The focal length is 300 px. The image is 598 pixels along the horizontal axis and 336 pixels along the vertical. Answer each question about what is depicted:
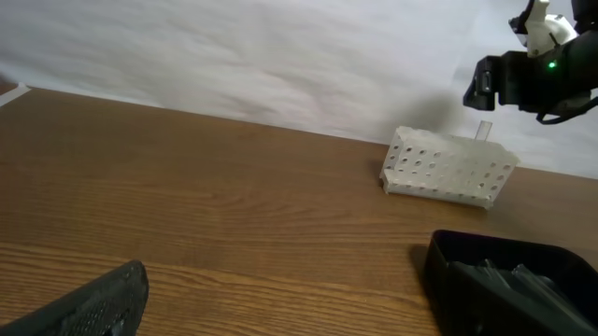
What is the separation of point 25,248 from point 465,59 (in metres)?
0.702

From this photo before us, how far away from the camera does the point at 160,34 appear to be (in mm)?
548

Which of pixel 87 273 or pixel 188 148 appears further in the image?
pixel 188 148

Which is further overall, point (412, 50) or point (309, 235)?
point (412, 50)

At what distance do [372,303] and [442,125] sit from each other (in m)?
0.454

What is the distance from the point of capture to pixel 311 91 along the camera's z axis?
59.8 centimetres

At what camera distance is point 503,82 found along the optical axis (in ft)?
1.228

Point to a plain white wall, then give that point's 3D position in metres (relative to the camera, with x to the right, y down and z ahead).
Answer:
(233, 57), at (-0.111, -0.209, 0.567)

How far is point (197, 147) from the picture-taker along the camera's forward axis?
509mm

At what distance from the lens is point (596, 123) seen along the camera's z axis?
2.006ft

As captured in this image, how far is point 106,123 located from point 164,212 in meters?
0.271

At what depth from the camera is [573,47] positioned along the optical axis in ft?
1.030

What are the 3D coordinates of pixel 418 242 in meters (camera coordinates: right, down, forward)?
(0.163, 0.096, 0.393)

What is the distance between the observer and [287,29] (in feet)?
1.773

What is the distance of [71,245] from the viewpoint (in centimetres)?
30.1

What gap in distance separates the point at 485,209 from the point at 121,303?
54.2 cm

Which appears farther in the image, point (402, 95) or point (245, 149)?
point (402, 95)

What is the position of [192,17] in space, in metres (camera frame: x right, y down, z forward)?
(-0.178, -0.268, 0.532)
